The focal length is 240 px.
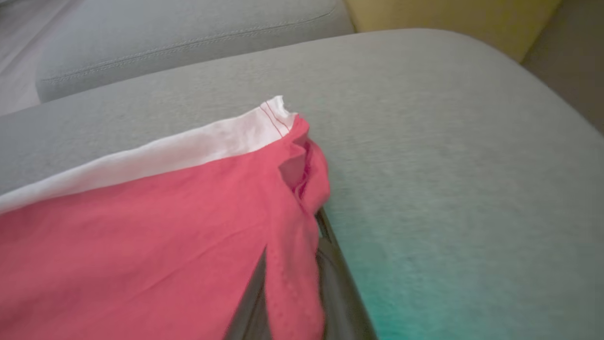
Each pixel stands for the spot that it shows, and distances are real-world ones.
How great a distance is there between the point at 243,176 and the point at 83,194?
10.2cm

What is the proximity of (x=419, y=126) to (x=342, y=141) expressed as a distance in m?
0.056

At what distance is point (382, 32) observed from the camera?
271 mm

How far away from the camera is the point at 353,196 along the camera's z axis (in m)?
0.139

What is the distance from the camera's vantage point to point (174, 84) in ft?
0.751

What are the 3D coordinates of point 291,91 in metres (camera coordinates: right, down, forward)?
(-0.009, -0.065, 0.204)

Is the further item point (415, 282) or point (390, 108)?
point (390, 108)

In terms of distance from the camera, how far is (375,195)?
5.44 inches

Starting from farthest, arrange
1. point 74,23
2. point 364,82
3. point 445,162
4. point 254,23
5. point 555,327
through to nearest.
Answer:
point 74,23 → point 254,23 → point 364,82 → point 445,162 → point 555,327

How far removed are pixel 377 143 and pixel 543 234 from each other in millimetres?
100

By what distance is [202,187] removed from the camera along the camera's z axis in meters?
0.139

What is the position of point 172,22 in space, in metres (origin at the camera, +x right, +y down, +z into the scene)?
(-0.204, -0.231, 0.385)

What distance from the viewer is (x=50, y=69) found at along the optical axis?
379 millimetres

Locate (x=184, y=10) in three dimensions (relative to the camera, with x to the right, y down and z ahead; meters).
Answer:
(-0.188, -0.255, 0.394)

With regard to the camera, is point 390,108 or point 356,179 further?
point 390,108

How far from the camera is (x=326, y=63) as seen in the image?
23.1cm

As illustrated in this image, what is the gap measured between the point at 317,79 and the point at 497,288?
0.188 m

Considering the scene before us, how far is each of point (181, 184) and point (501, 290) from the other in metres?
0.176

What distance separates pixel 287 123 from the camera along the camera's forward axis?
155 millimetres

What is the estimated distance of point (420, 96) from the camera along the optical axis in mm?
190

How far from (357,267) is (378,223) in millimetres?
27

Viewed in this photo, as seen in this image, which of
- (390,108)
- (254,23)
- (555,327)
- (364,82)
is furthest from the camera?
(254,23)
